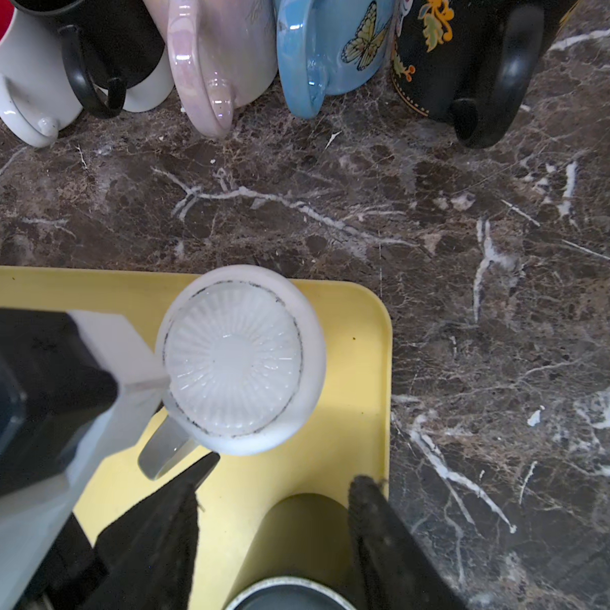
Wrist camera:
If the black mug at <469, 47> is towed to the left on screen, is it being pulled toward the white mug at <242, 339>?
yes
Which way would you flick the black mug at <469, 47>, left or right from the camera's view, to shrink its gap to the white mug at <242, 339>?
left
